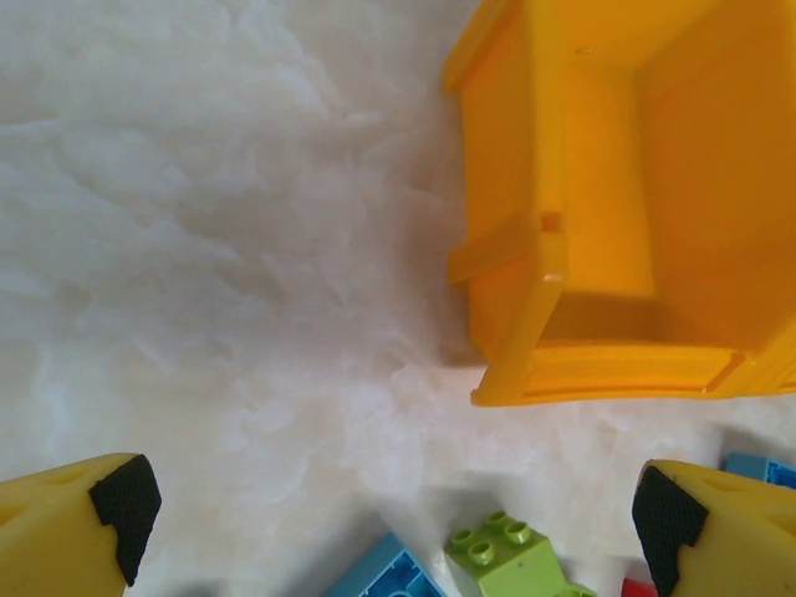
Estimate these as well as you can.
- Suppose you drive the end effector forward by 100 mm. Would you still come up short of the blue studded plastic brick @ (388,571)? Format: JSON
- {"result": false}
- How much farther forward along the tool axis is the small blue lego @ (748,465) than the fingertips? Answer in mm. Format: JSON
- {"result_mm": 102}
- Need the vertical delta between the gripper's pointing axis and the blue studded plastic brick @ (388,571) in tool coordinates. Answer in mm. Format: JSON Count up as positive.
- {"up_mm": -96}
